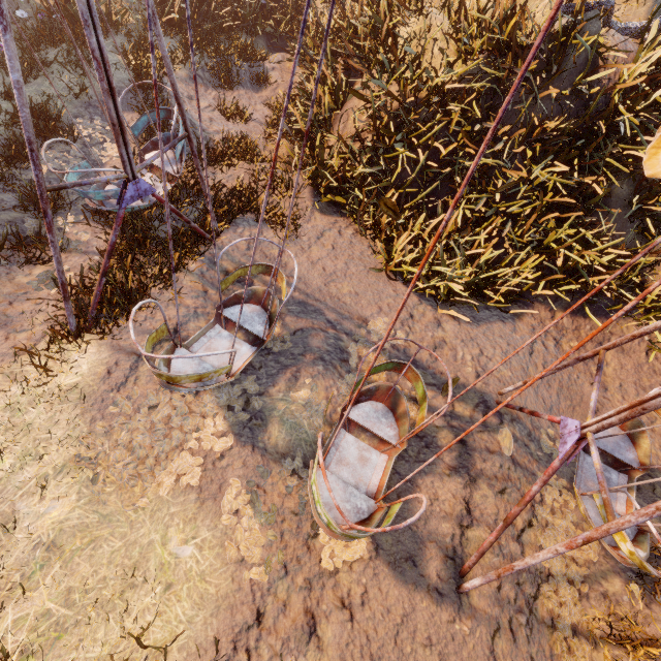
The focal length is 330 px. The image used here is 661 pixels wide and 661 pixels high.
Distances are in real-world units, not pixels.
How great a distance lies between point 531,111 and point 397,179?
2949 millimetres

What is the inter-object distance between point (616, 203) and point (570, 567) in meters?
7.46

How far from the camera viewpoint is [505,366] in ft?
20.2

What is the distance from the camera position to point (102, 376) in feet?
14.6

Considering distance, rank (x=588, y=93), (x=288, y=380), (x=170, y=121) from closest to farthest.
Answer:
(x=288, y=380), (x=588, y=93), (x=170, y=121)

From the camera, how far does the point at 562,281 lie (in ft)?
23.6

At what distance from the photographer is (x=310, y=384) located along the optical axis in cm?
515

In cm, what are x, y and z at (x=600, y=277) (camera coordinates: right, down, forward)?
(548, -108, 671)

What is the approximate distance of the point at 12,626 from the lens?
299cm

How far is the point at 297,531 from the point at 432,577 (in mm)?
1727

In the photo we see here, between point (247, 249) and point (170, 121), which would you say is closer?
point (247, 249)

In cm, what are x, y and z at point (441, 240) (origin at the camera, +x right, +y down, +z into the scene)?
(244, -199, 727)

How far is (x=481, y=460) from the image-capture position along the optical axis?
16.4ft

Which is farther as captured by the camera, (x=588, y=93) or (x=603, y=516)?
(x=588, y=93)

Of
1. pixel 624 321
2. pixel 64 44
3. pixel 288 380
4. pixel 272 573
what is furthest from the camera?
pixel 64 44

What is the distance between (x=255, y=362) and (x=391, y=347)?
2.43 m

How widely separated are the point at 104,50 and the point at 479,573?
704 cm

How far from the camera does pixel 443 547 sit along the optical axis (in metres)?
4.23

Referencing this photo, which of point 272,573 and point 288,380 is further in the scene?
point 288,380

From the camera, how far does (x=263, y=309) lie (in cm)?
552

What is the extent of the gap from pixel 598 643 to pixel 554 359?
14.5ft

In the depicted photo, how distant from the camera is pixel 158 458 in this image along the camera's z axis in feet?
14.0

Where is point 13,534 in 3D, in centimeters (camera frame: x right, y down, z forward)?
(-321, 207, 336)
